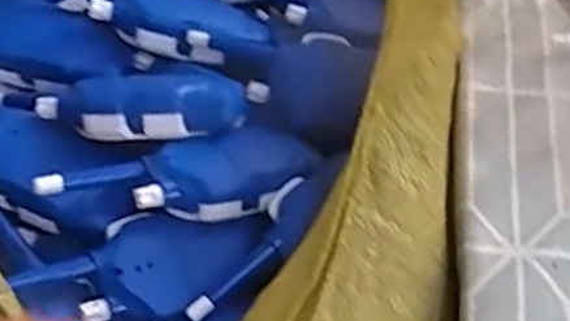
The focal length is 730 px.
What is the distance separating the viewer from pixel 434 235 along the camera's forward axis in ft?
1.42

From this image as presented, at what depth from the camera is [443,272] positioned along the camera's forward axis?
1.402 feet

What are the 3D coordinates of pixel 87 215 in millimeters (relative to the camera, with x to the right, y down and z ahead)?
(-115, 33, 445)

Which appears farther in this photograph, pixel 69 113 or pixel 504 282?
pixel 69 113

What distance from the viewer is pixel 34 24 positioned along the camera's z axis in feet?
1.74

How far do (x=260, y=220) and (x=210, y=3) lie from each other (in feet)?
0.60

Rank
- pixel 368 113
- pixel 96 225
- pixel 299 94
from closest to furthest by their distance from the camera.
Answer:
pixel 368 113
pixel 96 225
pixel 299 94

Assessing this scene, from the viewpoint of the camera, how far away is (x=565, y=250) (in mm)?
415

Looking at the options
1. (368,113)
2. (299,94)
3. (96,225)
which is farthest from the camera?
(299,94)

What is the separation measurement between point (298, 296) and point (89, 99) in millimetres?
186

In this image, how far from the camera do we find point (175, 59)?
51.8cm

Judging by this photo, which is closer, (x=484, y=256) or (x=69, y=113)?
(x=484, y=256)

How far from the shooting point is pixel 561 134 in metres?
0.47

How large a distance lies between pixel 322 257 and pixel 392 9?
5.70 inches

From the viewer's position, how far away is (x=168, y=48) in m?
0.51

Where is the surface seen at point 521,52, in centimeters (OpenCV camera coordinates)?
(17.1, -7.9, 52.1)

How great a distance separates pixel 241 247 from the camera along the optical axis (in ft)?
1.47

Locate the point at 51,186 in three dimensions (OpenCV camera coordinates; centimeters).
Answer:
(-12.9, 1.5, 42.4)

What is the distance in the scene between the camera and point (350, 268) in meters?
0.42

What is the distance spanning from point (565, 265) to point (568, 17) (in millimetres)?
224

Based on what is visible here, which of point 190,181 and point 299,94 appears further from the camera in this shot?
point 299,94

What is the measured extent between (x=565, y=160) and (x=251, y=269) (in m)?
0.21

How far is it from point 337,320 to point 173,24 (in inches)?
9.11
